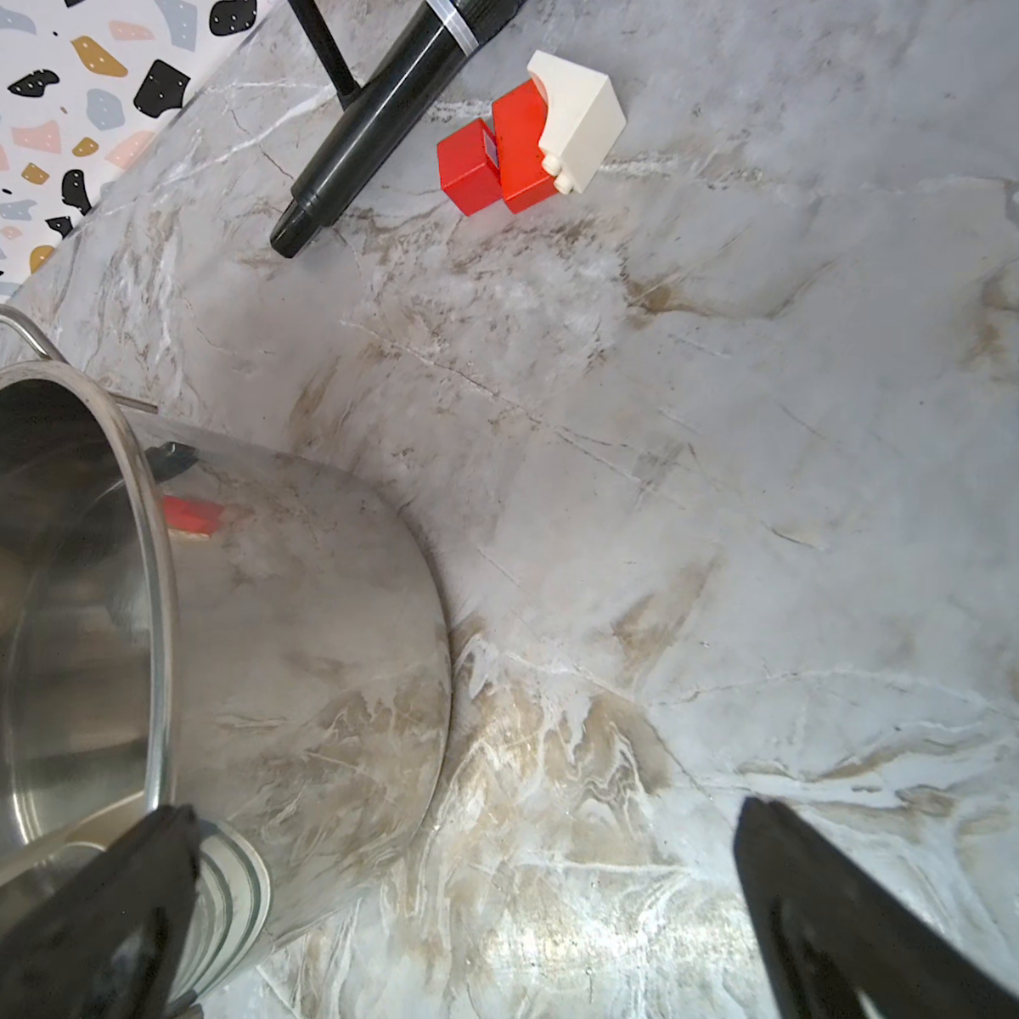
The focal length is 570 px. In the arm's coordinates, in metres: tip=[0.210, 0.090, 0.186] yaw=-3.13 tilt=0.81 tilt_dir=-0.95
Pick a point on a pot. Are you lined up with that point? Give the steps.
Pot: pixel (154, 617)
Where the gripper would land if it went straight down: (690, 698)
Error right in the picture ≈ -0.111 m
Error up in the picture ≈ 0.031 m
Picture right, in the arm's axes = (cos(yaw), sin(yaw)) = (cos(-3.13), sin(-3.13)) = (-1.000, -0.012)
Picture up, in the arm's axes = (-sin(yaw), cos(yaw)) = (0.012, -1.000)
Move = error right * picture right + error up * picture up = -0.111 * (-1.000, -0.012) + 0.031 * (0.012, -1.000) = (0.111, -0.030) m
Goal = tip + move = (0.210, 0.090) + (0.111, -0.030) = (0.321, 0.060) m
Length of the move = sqrt(0.111^2 + (-0.030)^2) = 0.115 m
Lined up (within 0.02 m)? 0.115 >= 0.02, so no
